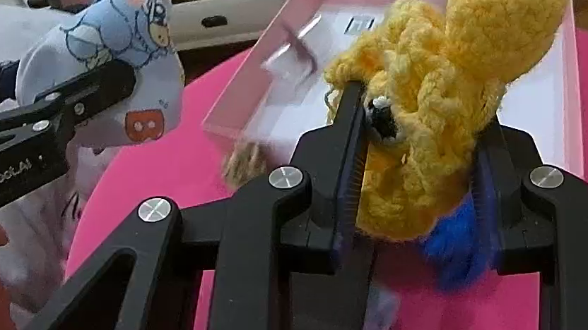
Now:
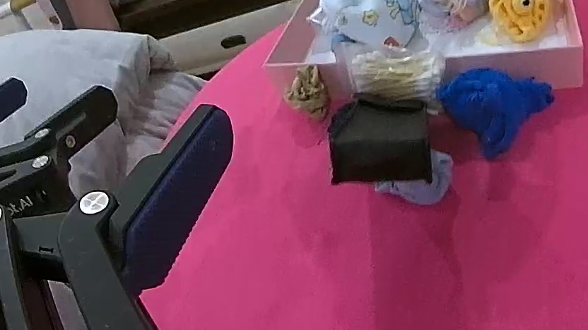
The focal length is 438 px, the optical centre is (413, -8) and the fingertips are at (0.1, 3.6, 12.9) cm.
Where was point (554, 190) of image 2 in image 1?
out of view
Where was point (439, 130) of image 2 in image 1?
[388, 258]
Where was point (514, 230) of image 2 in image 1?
out of view
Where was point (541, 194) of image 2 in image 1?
out of view
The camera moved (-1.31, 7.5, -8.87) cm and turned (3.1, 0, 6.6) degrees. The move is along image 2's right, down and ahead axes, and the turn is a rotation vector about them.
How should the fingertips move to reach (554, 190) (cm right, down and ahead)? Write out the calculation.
Match in image 1: out of view, so can't triangulate
Depth by eye ≈ 27.5 cm
Right of the camera ≈ 9.9 cm
Down from the camera ≈ 14.0 cm
Offset = (right, down, depth) - fingertips = (9.9, 14.0, 27.5) - (0.1, 3.6, 12.9) = (9.8, 10.4, 14.6) cm
Is that point where the fingertips would close? no
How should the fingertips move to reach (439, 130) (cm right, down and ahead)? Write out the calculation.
Match in image 1: (388, 258)
Lens distortion: too large to triangulate
Depth by eye ≈ 34.7 cm
Right of the camera ≈ 2.1 cm
Down from the camera ≈ 11.4 cm
Offset = (right, down, depth) - fingertips = (2.1, 11.4, 34.7) - (0.1, 3.6, 12.9) = (2.0, 7.8, 21.8) cm
Is that point where the fingertips would close? no
